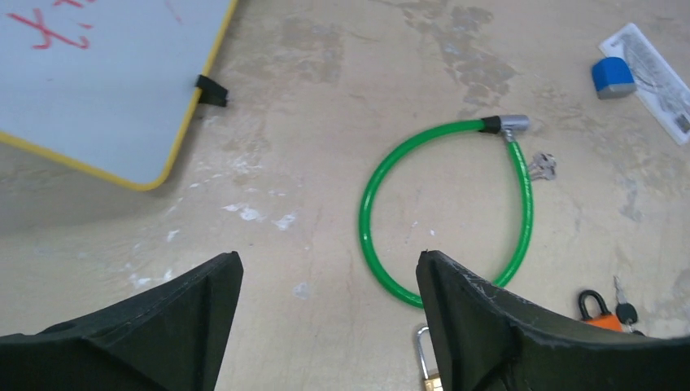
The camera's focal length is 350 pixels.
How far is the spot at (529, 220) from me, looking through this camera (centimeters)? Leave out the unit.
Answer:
38.5
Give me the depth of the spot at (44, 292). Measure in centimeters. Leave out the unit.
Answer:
30.1
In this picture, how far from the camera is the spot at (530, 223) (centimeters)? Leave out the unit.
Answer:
38.4
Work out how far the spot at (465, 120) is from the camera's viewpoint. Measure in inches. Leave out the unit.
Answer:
15.8
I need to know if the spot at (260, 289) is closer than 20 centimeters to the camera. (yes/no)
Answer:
no
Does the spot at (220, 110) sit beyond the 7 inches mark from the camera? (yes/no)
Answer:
yes
